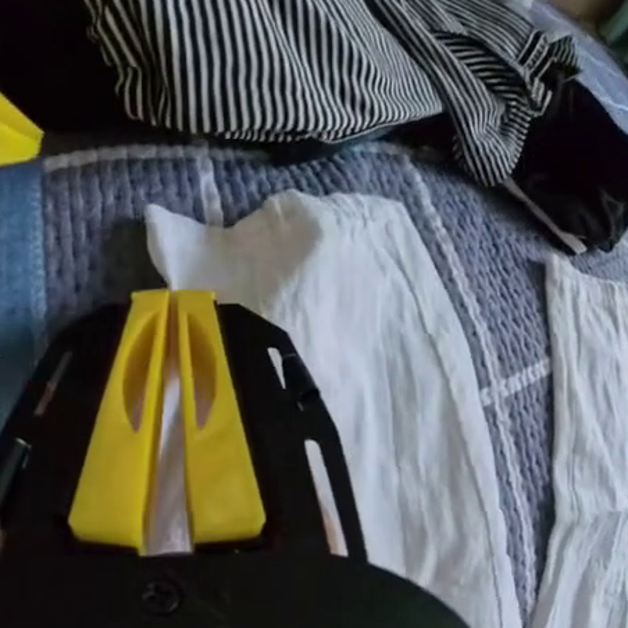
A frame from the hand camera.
[request] how about the point at 409,400, is it farther than 8.4 centimetres from the camera
Answer yes or no.
[reply] Yes
[request] what depth is the grey quilted bed cover at 299,172 at
[reply] 23.2 centimetres
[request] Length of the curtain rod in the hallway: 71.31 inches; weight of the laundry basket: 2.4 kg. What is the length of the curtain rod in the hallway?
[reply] 71.31 inches
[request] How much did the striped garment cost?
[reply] I can't tell its price from the photo.
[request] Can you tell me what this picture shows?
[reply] A black and yellow gripper is over a white garment on a quilted cover, with striped, black and other white fabric items lying around it.
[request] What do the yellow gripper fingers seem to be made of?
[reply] They look like they're made of plastic.
